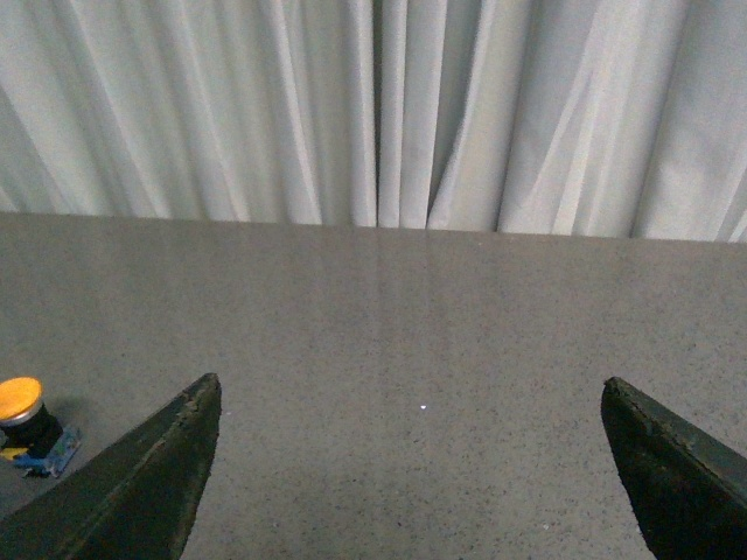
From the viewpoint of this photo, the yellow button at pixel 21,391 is 32.2 centimetres away.
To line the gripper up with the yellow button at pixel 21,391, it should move 25.5 centimetres left and 15.6 centimetres down.
